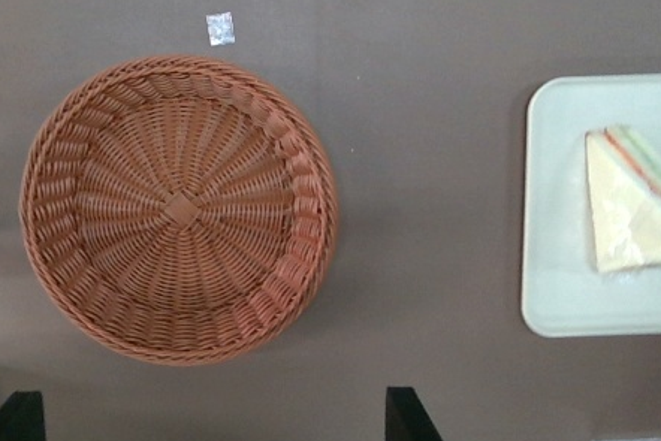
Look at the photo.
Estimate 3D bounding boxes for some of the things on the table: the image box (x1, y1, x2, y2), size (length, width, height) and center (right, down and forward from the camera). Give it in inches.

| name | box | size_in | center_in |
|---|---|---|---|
| brown wicker basket | [21, 55, 338, 365] | [11.2, 11.1, 2.3] | [-5.6, -0.4, 21.7] |

